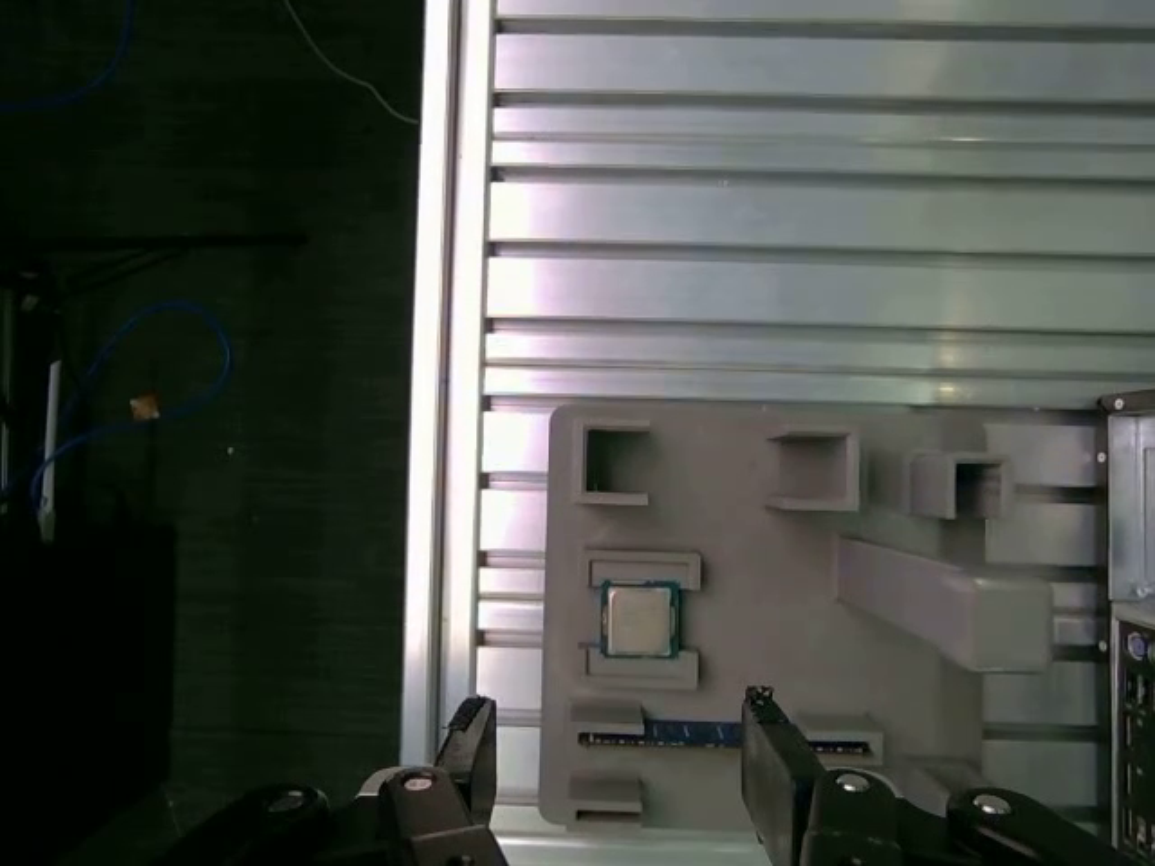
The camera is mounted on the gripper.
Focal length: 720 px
Q: Does the cpu surpass 6 cm in width? Return a boolean.
A: false
Q: What's the camera's distance to the cpu? Answer in a sentence.
A: The estimated depth of the cpu from the camera is 34 cm.
